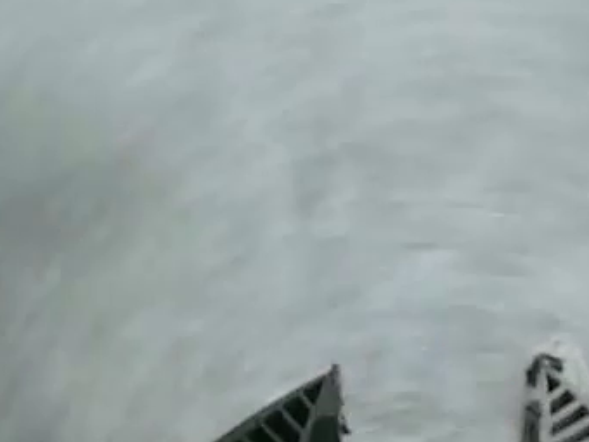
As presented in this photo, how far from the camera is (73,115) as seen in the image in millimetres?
374

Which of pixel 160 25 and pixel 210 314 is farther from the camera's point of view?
pixel 160 25

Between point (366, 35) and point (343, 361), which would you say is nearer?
point (343, 361)

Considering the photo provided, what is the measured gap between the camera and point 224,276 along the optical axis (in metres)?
0.337

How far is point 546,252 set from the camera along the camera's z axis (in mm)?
309

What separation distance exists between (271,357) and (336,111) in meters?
0.110

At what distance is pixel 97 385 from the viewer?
0.337 m

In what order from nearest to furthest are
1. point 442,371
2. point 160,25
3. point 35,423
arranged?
point 442,371 < point 35,423 < point 160,25

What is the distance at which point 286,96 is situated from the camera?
35.2 centimetres

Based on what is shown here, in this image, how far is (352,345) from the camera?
0.317m

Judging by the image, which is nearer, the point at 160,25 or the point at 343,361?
the point at 343,361

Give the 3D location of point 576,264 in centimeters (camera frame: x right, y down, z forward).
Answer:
(11.3, 1.7, 30.5)

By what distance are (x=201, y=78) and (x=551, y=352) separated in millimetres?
195

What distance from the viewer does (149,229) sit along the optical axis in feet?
1.151

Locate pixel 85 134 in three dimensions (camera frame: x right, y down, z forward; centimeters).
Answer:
(-9.4, -3.9, 37.0)

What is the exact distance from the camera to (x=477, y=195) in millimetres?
321

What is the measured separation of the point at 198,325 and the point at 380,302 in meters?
0.078

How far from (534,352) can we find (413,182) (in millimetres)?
87

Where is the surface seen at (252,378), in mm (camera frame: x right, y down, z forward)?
(-18, 65, 323)

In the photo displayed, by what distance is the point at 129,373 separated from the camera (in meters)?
0.335

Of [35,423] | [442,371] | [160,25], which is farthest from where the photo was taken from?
[160,25]

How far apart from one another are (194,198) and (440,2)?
138 millimetres

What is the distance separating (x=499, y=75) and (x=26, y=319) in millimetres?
231
